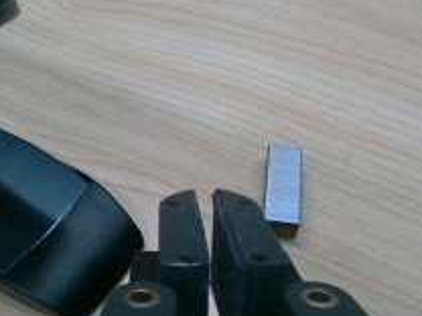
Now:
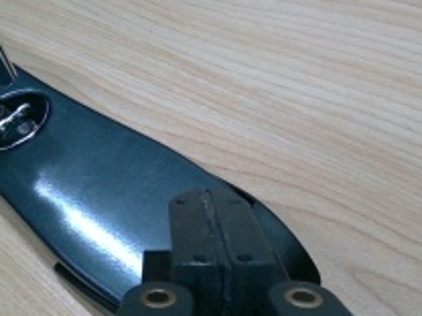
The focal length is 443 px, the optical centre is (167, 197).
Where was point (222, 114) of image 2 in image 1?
[85, 117]
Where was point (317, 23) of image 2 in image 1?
[170, 43]
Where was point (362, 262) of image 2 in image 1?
hidden
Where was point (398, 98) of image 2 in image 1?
[224, 101]
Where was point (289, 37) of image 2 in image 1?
[146, 54]
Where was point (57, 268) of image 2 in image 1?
out of view
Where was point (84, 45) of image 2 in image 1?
out of view
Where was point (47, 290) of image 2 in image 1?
out of view
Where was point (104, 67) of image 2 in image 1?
out of view
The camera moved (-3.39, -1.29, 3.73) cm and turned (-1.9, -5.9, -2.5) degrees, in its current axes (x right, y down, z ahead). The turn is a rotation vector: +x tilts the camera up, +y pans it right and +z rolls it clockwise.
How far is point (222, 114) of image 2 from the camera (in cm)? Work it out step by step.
In image 1: (85, 117)
Lens distortion: small
Without the rotation = (85, 117) rotated by (1.9, 5.9, 2.5) degrees = (135, 100)
Shift in x = 135 - 222 = -87 px
Pixels from centre = 135 - 167 = -32 px
Depth = (focal length * move right - pixels from centre * move ahead) / shift = (443 * (-3.39) - (-32) * 3.73) / (-87) = (-1501.77 - (-119.36)) / (-87) = -1382.41 / (-87) = 15.9 cm
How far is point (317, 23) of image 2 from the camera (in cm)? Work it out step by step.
In image 1: (170, 43)
Lens distortion: small
Without the rotation = (170, 43) rotated by (1.9, 5.9, 2.5) degrees = (223, 26)
Shift in x = 223 - 317 = -94 px
Pixels from centre = 223 - 167 = 56 px
Depth = (focal length * move right - pixels from centre * move ahead) / shift = (443 * (-3.39) - 56 * 3.73) / (-94) = (-1501.77 - 208.88) / (-94) = -1710.65 / (-94) = 18.2 cm
